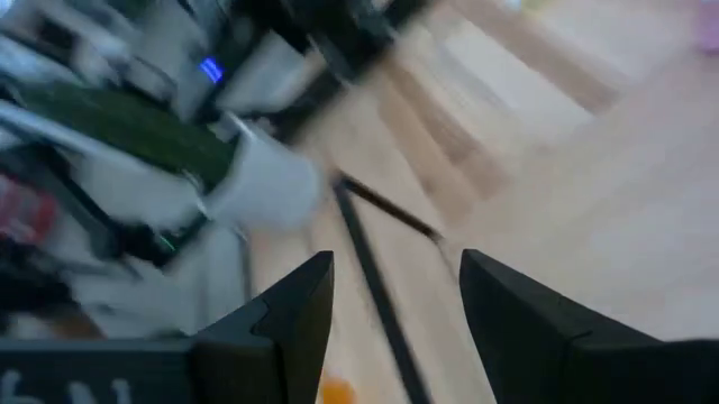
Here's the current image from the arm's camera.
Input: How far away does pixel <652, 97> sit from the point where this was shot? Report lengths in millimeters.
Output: ~269 millimeters
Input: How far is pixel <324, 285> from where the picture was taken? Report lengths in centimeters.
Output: ~8.7 centimeters
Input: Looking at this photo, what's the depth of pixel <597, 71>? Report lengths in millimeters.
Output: ~350 millimeters
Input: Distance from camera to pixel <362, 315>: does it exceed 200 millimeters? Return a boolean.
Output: true
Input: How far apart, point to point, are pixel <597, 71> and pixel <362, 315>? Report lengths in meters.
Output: ~0.351 meters
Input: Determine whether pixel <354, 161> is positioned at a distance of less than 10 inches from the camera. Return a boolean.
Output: false
